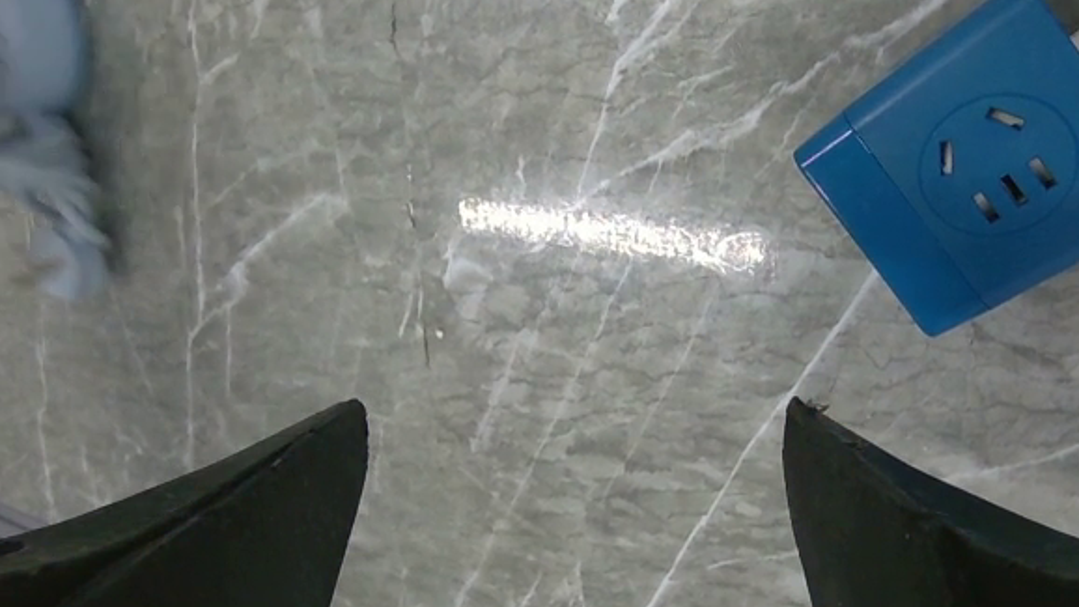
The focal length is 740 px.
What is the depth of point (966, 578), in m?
0.071
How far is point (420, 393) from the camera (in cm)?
34.7
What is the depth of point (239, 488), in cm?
10.0
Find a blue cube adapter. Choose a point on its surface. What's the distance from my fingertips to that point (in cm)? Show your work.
Where the fingertips would meet: at (570, 420), depth ≈ 14.9 cm
Blue cube adapter: at (990, 165), depth ≈ 16.0 cm
Ahead = object depth − fingertip depth = 16.0 − 14.9 = 1.1 cm
Right of the fingertips ≈ 9.2 cm
Down from the fingertips ≈ -5.4 cm
Straight-line distance = √(ahead² + right² + down²) = √(1.1² + 9.2² + (-5.4)²) = 10.7 cm
